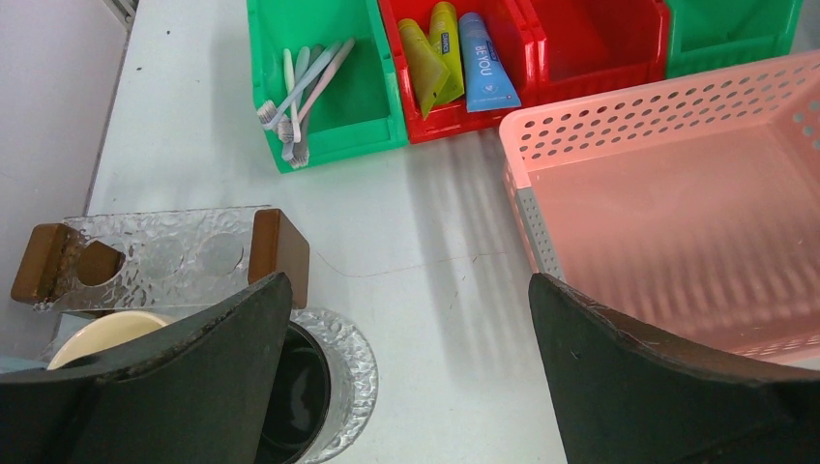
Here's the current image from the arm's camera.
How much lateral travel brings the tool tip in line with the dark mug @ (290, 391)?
9.3 cm to the left
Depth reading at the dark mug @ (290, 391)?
about 32.2 cm
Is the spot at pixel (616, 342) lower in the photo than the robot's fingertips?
yes
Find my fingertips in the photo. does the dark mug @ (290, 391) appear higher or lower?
lower
